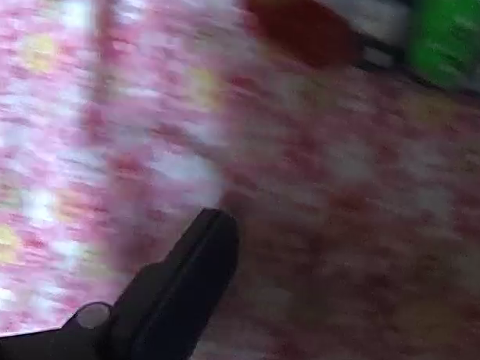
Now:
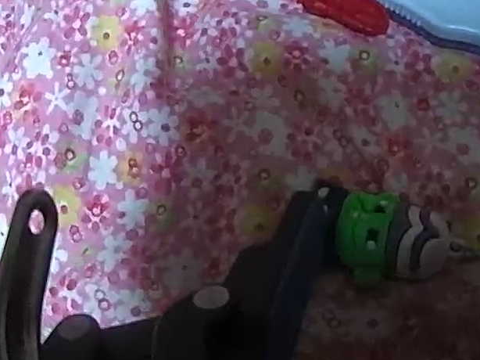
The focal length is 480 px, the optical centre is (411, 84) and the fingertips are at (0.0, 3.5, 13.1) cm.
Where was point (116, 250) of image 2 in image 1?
[51, 292]
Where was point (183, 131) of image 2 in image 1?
[109, 172]
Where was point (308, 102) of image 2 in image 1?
[246, 144]
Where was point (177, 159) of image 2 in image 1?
[104, 202]
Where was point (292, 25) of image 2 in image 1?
[241, 42]
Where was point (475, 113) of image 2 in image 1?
[450, 169]
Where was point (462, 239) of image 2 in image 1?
[407, 330]
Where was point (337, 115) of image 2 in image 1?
[277, 164]
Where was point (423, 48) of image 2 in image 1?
[395, 82]
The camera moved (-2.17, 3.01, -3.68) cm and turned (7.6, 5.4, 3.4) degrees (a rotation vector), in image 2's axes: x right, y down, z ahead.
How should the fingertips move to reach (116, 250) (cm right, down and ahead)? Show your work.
In image 1: (51, 292)
Lens distortion: too large to triangulate
Depth by eye ≈ 11.5 cm
Right of the camera ≈ -8.6 cm
Down from the camera ≈ 4.8 cm
From the fingertips = (right, down, depth) − fingertips = (-8.6, 4.8, 11.5) − (0.0, 3.5, 13.1) = (-8.6, 1.3, -1.6) cm
Between the fingers? no
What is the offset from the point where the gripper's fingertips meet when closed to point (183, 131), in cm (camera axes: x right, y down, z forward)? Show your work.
In image 1: (109, 172)
Lens distortion: too large to triangulate
Depth by eye ≈ 13.8 cm
Right of the camera ≈ -7.2 cm
Down from the camera ≈ 1.5 cm
From the fingertips = (right, down, depth) − fingertips = (-7.2, 1.5, 13.8) − (0.0, 3.5, 13.1) = (-7.2, -2.0, 0.7) cm
Between the fingers? no
